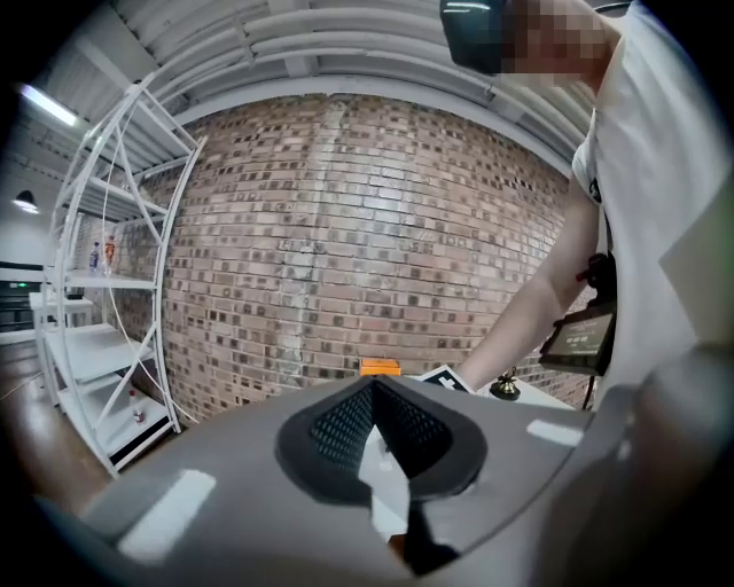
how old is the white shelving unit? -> Can't tell from the photo
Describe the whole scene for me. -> A fisheye view of an indoor space with a large brick wall and a tall white metal shelf on the left holding a few bottles. A person in a light top and dark cap, face blurred, stands on the right with an arm reaching down near an orange object and a black and white marker. A grey surface with a dark, textured gripper part fills the foreground.
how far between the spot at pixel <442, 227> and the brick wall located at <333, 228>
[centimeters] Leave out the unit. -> 52
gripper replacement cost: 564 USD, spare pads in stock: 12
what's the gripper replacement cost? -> The gripper replacement cost is 564 USD.
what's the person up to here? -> Reaching toward a table, exact task unclear
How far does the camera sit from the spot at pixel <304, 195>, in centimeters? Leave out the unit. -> 74
